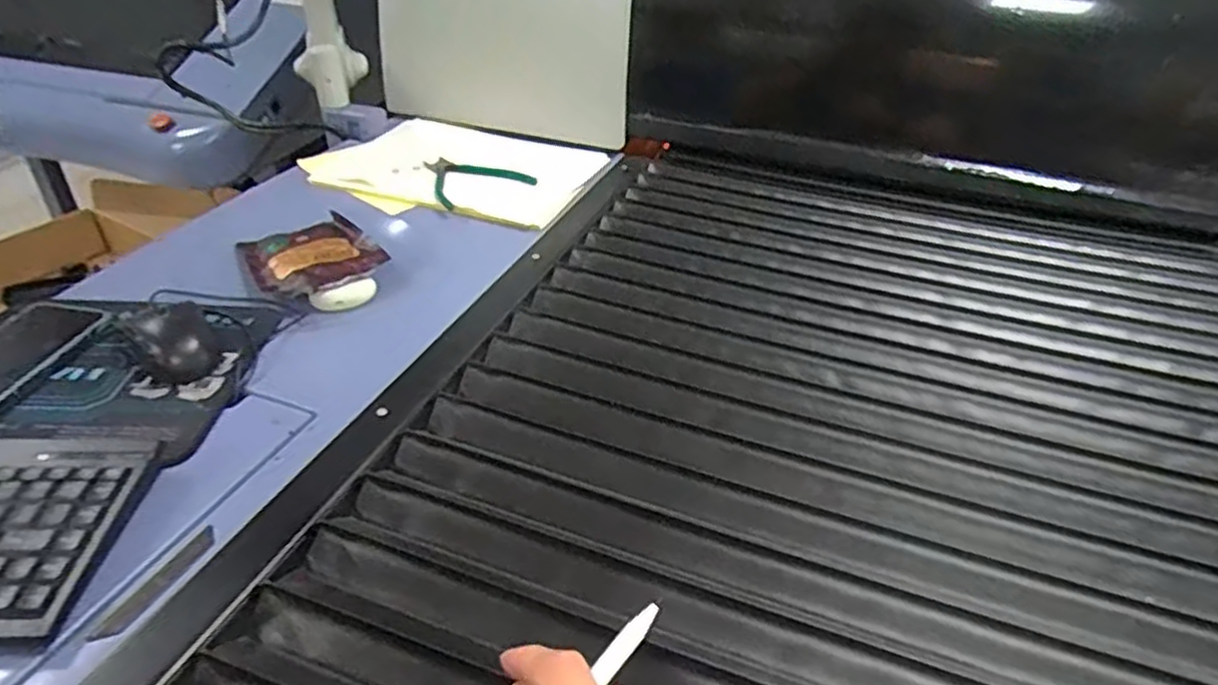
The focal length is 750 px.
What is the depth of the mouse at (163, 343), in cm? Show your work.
Edge pixels: (149, 304), (190, 383)
Actual span across the line of sight ≈ 7.5 cm
Span in the image = sqrt((190 - 149)^2 + (383 - 304)^2) = 89 px
Distance = focal length * actual span / span in the image = 750 * 7.5 / 89 = 63.2 cm
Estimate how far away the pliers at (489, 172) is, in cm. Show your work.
Edge pixels: (442, 205), (535, 177)
Actual span across the line of sight ≈ 12.3 cm
Span in the image = sqrt((535 - 442)^2 + (205 - 177)^2) = 97 px
Distance = focal length * actual span / span in the image = 750 * 12.3 / 97 = 95.1 cm
